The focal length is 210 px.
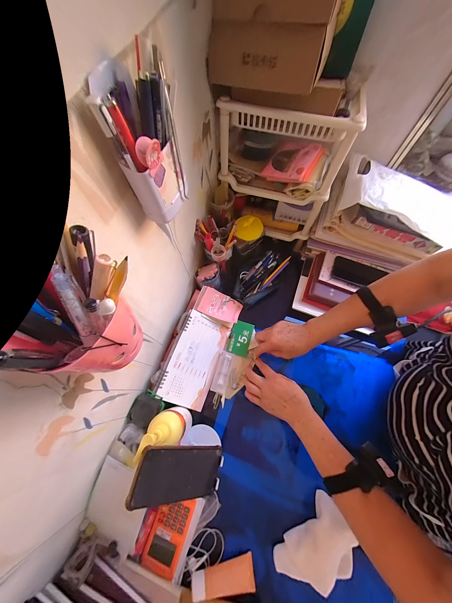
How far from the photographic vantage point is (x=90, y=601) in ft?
1.075

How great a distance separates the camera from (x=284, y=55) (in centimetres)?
28.1

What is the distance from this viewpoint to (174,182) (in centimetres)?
27.5

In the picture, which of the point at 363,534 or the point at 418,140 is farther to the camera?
the point at 418,140

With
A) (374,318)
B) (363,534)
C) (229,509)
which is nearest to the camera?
(363,534)

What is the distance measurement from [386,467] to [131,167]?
22.08 inches

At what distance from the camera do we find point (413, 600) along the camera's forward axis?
0.688 feet

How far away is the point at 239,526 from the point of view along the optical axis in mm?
429

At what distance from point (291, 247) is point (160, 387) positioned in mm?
550

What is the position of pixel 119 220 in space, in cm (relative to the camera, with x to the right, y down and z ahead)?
(-13.4, -10.2, 26.2)

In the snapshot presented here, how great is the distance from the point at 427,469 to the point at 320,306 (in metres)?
0.345

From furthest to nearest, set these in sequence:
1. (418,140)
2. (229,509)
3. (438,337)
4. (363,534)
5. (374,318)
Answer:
1. (438,337)
2. (418,140)
3. (229,509)
4. (374,318)
5. (363,534)

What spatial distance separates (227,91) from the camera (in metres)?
0.348

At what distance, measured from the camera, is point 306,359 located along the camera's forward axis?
55.1cm

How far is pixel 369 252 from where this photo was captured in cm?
54.7

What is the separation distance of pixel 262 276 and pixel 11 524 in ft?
1.951

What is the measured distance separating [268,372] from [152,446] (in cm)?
28.4

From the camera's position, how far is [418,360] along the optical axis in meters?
0.442

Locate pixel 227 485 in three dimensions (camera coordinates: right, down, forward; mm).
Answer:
(4, 402, 455)

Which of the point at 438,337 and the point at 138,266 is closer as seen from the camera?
the point at 138,266

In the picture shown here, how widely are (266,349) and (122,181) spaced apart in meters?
0.422

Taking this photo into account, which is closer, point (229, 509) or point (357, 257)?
point (229, 509)

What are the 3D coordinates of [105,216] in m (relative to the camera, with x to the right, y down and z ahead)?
(-0.138, -0.098, 0.238)
